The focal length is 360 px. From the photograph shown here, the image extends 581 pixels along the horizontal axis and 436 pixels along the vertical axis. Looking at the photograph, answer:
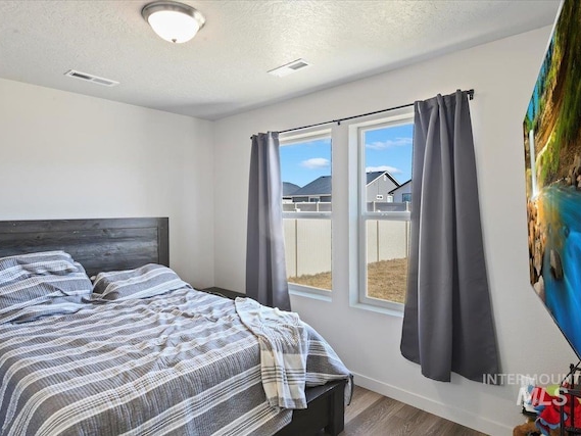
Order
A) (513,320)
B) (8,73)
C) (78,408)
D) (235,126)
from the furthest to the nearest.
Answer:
(235,126), (8,73), (513,320), (78,408)

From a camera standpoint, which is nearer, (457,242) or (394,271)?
(457,242)

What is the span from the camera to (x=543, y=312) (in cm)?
210

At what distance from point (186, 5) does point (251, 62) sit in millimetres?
773

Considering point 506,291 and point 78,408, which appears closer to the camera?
point 78,408

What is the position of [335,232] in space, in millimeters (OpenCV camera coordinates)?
(376, 120, 3065)

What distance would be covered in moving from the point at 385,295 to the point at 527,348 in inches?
40.3

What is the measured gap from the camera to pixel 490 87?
7.41 feet

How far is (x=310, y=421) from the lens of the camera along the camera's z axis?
6.86 feet

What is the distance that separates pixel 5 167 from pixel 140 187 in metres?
1.07

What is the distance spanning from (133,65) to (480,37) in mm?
2265

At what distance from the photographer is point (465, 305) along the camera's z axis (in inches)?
90.2

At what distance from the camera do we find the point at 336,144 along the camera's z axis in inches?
120

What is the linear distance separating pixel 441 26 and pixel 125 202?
2952 mm

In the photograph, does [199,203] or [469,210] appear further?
[199,203]

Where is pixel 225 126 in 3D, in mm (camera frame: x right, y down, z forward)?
(-731, -1025, 4026)

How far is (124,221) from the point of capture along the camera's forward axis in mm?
3384

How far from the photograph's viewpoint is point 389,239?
292cm

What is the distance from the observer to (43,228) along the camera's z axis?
292cm

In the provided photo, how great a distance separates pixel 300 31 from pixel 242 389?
6.44ft

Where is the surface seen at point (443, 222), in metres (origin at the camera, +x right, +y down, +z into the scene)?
(0.98, 0.03, 2.34)

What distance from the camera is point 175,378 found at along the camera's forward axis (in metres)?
1.61

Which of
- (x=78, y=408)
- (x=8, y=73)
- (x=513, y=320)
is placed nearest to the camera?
(x=78, y=408)
